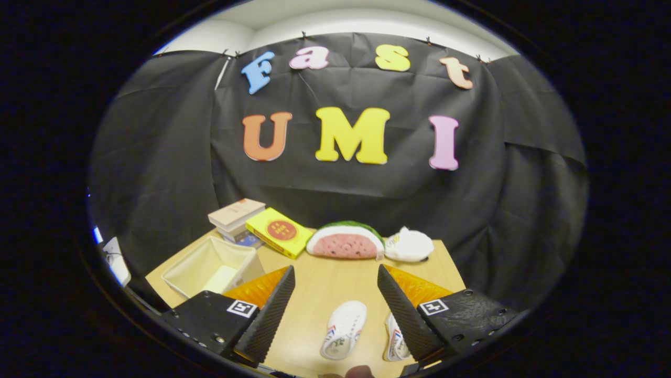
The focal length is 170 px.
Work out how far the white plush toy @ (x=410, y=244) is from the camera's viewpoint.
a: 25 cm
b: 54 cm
b
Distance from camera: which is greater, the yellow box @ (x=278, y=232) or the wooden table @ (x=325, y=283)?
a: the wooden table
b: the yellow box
b
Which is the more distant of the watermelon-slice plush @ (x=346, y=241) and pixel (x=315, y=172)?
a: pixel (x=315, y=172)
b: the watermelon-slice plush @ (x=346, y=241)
a
